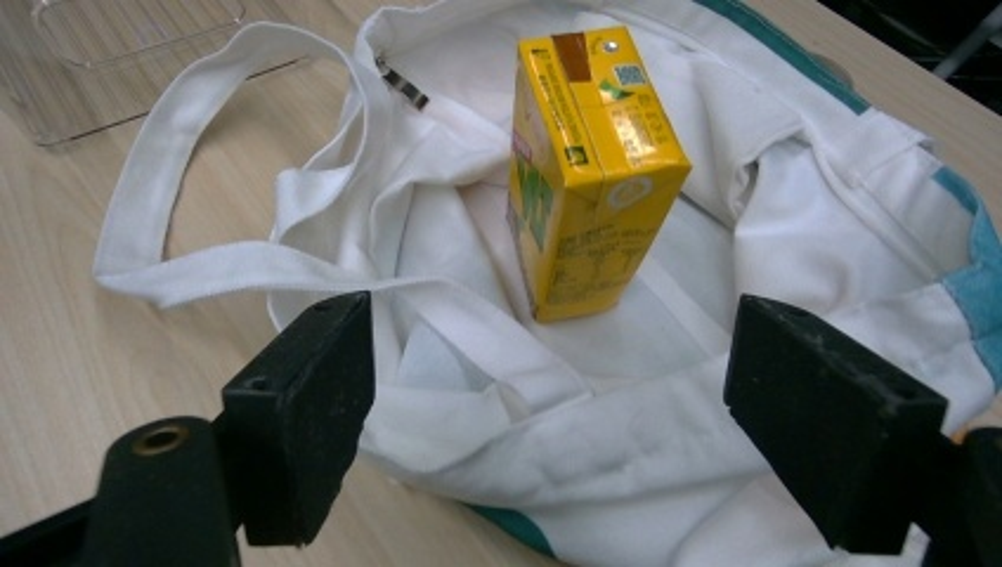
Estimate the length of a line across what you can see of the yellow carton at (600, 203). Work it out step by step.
Physical span ≈ 11.3 cm
Opposite edges: (576, 35), (615, 304)
Apparent span = √((615 - 576)² + (304 - 35)²) = 272 px
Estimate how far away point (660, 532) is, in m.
0.17
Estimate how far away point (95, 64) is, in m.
0.29
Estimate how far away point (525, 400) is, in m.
0.18
